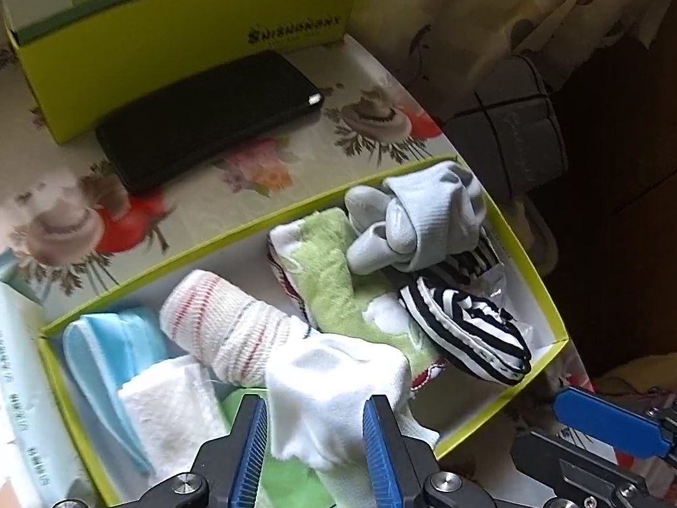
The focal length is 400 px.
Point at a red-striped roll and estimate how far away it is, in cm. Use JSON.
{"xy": [235, 325], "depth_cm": 17.8}
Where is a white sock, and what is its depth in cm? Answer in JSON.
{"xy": [333, 389], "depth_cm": 15.0}
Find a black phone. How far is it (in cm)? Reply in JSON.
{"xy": [210, 116], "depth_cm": 25.4}
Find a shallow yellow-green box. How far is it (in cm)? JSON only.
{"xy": [540, 286], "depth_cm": 23.5}
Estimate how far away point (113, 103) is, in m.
0.239
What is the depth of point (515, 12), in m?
0.280
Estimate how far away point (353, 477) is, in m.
0.164
